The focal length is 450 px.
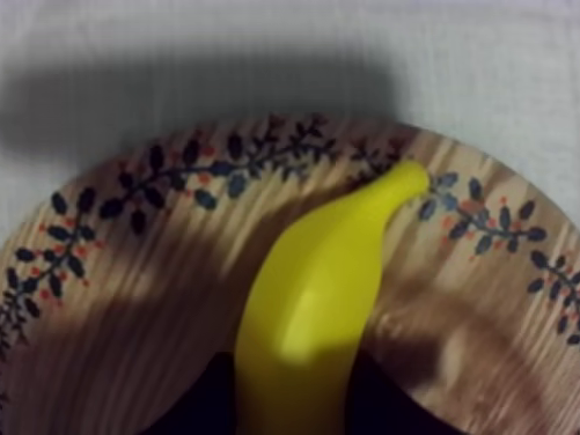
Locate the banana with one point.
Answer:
[320,289]

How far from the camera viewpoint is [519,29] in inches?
6.55

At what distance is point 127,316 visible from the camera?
152mm

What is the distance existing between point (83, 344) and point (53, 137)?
81 millimetres

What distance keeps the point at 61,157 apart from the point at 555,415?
9.39 inches

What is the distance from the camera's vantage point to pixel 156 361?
0.155 meters

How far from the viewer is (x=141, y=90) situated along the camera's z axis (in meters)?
0.157

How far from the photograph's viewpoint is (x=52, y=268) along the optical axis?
0.146 metres

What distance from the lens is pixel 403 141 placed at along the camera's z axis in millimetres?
148

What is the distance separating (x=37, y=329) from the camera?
14.8 centimetres

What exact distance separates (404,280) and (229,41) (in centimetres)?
11.0

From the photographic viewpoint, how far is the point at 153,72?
15.7 cm

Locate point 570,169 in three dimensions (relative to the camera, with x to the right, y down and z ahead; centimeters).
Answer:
(12.4, -2.1, 16.9)

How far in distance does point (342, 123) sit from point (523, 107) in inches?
3.38

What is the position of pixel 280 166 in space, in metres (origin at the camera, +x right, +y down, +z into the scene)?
(-0.003, -0.017, 0.147)
